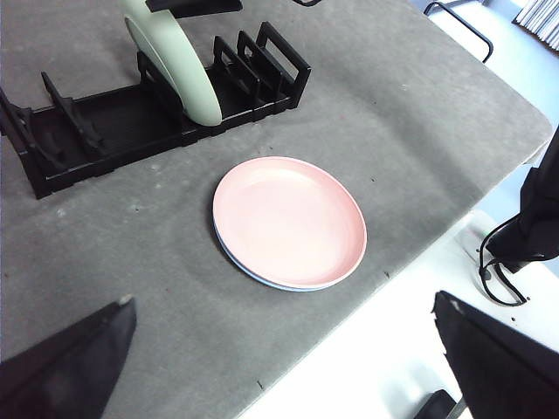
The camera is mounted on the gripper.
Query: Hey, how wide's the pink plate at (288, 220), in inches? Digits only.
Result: 8.0
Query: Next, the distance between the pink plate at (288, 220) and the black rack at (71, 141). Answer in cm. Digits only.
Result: 29.1
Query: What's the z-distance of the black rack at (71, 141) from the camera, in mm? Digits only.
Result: 498
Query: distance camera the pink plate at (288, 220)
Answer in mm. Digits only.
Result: 527
